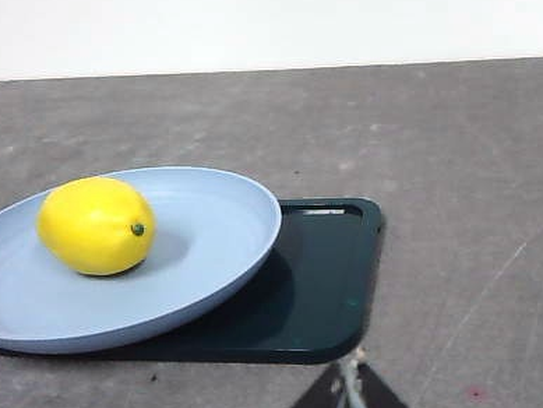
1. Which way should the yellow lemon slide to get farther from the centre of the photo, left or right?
Left
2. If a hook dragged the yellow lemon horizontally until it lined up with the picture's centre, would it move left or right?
Right
